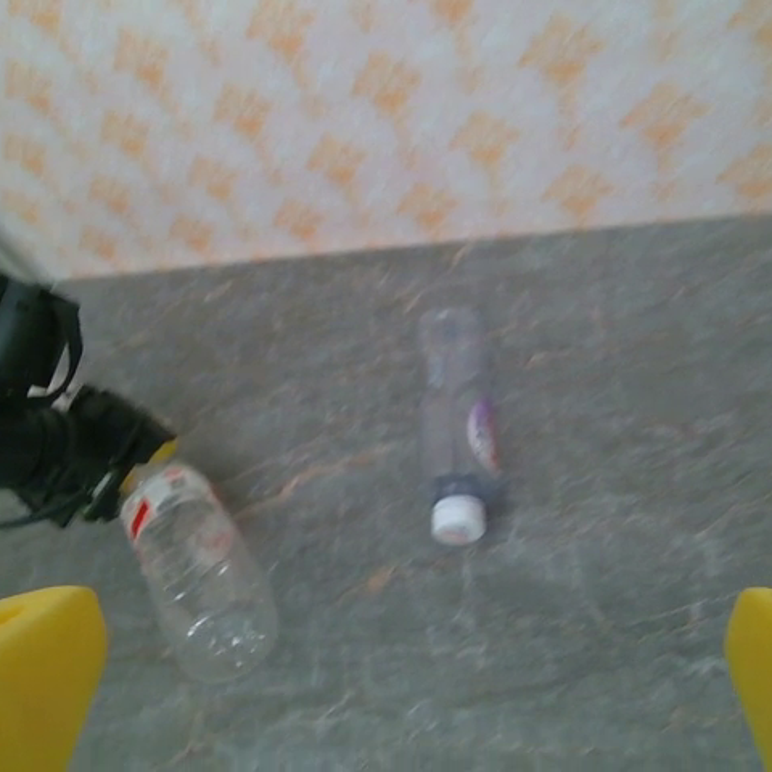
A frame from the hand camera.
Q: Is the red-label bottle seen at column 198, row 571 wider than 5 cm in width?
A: Yep.
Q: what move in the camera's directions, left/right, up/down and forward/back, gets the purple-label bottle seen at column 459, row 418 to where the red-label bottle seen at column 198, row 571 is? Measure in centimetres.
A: left: 17.8; down: 10.6; forward: 0.9
